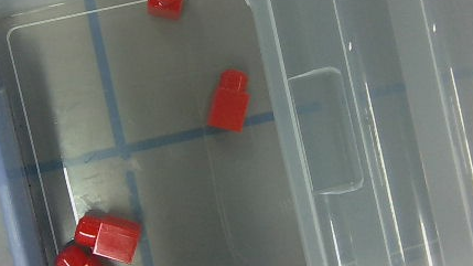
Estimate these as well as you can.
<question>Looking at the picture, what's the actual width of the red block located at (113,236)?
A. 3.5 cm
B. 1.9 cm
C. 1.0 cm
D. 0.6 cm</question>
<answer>A</answer>
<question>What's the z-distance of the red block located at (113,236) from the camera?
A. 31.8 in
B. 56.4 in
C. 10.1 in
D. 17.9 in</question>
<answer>D</answer>
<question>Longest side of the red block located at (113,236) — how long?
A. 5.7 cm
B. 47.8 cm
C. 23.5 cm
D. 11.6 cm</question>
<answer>A</answer>
